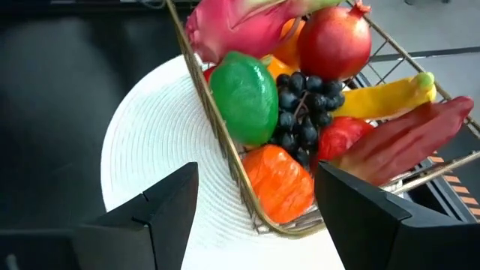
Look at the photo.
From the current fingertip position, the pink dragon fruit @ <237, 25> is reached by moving 0.5 in left, 2.7 in up and 6.1 in forward.
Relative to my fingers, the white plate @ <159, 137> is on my left.
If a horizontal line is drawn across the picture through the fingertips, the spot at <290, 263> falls below it.
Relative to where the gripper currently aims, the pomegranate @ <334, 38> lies 3.3 in right and 2.3 in up.
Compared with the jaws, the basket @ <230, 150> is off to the left.
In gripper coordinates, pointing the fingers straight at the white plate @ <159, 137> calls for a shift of 4.1 in left and 2.0 in down.
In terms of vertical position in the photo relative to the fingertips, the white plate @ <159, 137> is further up.
